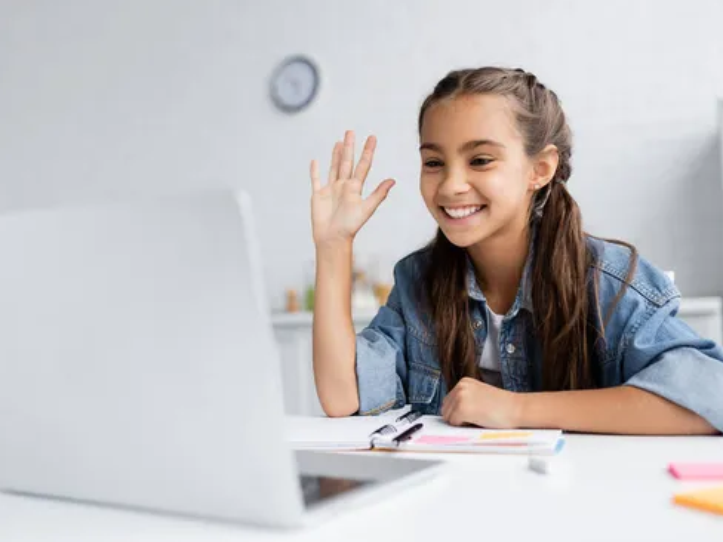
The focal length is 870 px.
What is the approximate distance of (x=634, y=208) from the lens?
129 inches

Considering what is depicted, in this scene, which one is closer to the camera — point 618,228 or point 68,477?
point 68,477

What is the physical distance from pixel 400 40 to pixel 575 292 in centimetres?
245

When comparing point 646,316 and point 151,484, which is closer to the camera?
point 151,484

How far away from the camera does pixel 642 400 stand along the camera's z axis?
3.63 ft

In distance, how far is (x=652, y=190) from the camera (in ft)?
10.7

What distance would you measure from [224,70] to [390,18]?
854mm

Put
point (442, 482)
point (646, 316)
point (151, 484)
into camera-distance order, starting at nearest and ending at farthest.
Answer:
point (151, 484)
point (442, 482)
point (646, 316)

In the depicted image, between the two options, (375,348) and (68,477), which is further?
(375,348)

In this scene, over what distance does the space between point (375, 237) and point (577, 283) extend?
7.53 ft

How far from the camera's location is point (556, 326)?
4.68 feet

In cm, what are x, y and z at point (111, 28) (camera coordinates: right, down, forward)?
(-125, -122, 432)

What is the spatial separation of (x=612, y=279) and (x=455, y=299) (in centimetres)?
27

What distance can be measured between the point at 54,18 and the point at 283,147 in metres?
1.58

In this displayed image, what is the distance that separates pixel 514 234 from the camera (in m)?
1.59

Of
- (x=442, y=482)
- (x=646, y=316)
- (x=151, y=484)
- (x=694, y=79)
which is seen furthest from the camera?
(x=694, y=79)

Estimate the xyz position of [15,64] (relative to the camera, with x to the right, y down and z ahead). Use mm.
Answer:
(-1847, -1104, 4590)

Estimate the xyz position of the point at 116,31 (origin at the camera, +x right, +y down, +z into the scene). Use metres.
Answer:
(-1.23, -1.20, 4.31)

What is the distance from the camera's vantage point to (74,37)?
443cm

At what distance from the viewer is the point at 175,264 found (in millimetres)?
598

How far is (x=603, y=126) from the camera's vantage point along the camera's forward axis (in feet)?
10.9

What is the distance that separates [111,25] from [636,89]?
257cm

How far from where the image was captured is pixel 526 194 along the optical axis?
1.60 metres
